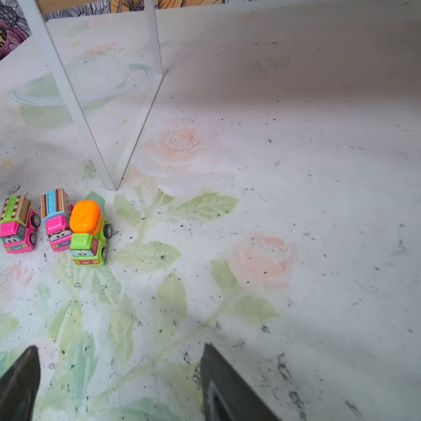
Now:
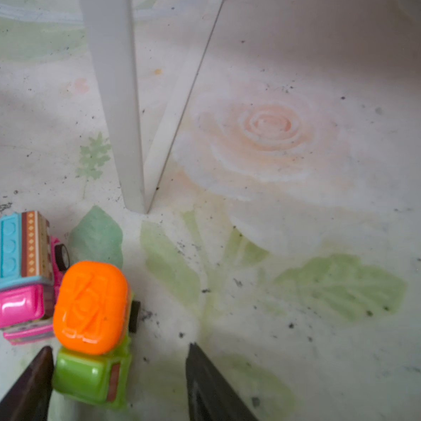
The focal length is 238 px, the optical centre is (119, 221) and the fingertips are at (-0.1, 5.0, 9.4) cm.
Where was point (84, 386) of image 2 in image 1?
[81, 243]
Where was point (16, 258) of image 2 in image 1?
[54, 205]
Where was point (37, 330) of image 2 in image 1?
[64, 238]
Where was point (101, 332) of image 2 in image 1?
[87, 221]
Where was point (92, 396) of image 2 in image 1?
[84, 247]
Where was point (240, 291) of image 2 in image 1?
[159, 215]
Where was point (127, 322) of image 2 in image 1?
[100, 222]
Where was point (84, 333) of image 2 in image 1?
[80, 223]
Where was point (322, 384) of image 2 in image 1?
[192, 245]
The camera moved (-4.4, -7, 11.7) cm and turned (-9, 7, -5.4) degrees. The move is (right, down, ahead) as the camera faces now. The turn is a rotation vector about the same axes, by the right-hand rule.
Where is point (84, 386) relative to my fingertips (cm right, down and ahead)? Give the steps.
In image 1: (81, 243)
Lens distortion: small
Corrected for the turn = (81, 243) rotated by (9, -7, 5.4) degrees = (50, 200)
Disparity in y = 200 - 386 = -186 px
Pixels from centre = 200 - 221 = -21 px
Depth = (focal length * move down - pixels from centre * move ahead) / disparity = (238 * (-7) - (-21) * 11.7) / (-186) = (-1666 - (-245.7)) / (-186) = -1420.3 / (-186) = 7.6 cm
Right of the camera ≈ -1.1 cm
Down from the camera ≈ 4.9 cm
From the fingertips = (right, down, depth) - fingertips = (-1.1, 4.9, 7.6) - (-0.1, 5.0, 9.4) = (-1.0, -0.1, -1.8) cm
Between the fingers? yes
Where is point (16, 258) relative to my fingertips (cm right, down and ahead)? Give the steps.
In image 1: (54, 205)
Lens distortion: small
Corrected for the turn = (54, 205) rotated by (9, -7, 5.4) degrees = (23, 157)
Disparity in y = 157 - 258 = -101 px
Pixels from centre = 157 - 221 = -64 px
Depth = (focal length * move down - pixels from centre * move ahead) / disparity = (238 * (-7) - (-64) * 11.7) / (-101) = (-1666 - (-748.8)) / (-101) = -917.2 / (-101) = 9.1 cm
Right of the camera = (x - centre x) * depth / focal length = (16 - 119) * 9.1 / 238 = -3.9 cm
Down from the camera = (y - centre y) * depth / focal length = (258 - 221) * 9.1 / 238 = 1.4 cm
From the fingertips = (right, down, depth) - fingertips = (-3.9, 1.4, 9.1) - (-0.1, 5.0, 9.4) = (-3.8, -3.6, -0.3) cm
Between the fingers? no
